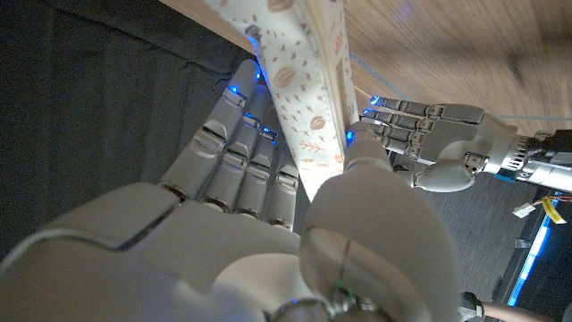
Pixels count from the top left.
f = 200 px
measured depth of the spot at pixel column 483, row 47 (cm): 30.0
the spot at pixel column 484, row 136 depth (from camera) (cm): 28.8
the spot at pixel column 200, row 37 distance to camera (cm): 55.8
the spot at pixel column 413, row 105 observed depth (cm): 35.8
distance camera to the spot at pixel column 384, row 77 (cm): 50.0
